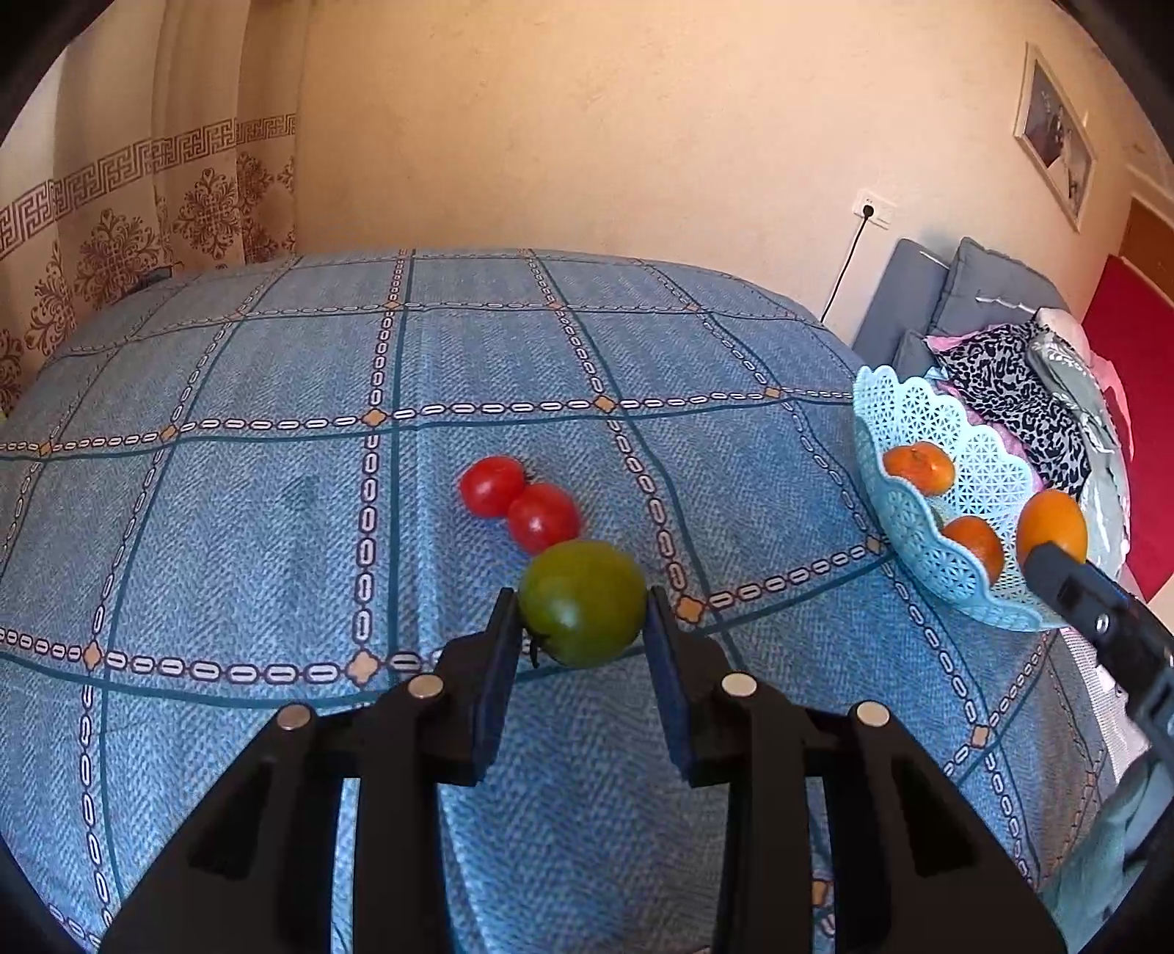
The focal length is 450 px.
Would you mind estimating how wide the green tomato located at [580, 594] is?
0.032 m
If I'm looking through this camera, how far away is the pale blue lattice basket?
0.269 m
